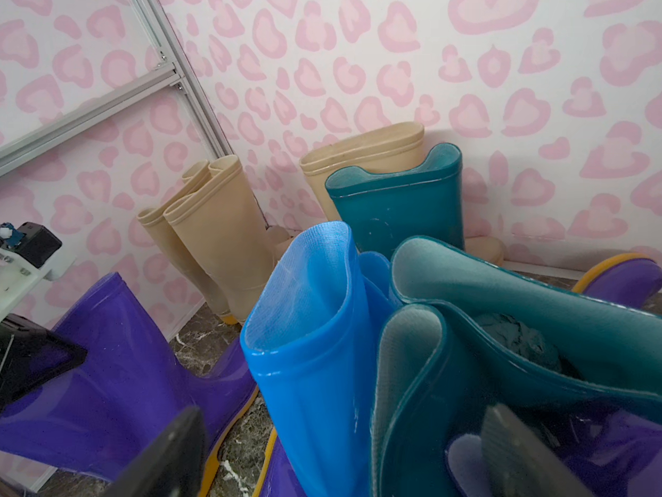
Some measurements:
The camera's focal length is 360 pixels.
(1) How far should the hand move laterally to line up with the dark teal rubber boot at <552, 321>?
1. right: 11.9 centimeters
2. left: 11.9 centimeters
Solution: 1. right: 11.9 centimeters
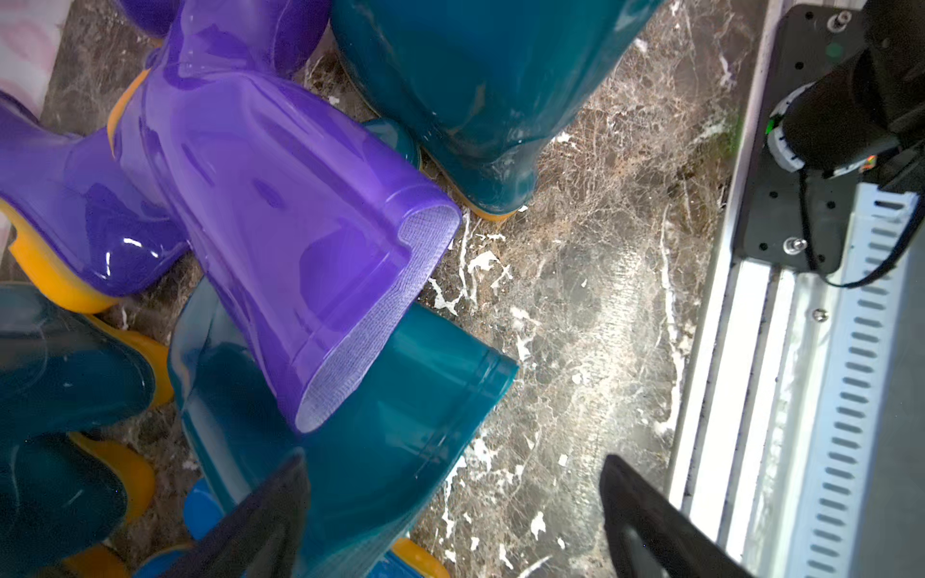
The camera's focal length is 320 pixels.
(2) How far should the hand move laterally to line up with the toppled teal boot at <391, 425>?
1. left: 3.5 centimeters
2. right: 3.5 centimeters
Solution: 1. left: 3.5 centimeters
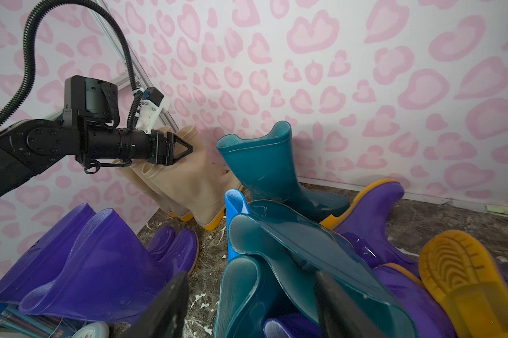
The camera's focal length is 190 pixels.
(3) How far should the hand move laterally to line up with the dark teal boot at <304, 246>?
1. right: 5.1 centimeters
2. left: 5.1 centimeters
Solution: 1. right: 5.1 centimeters
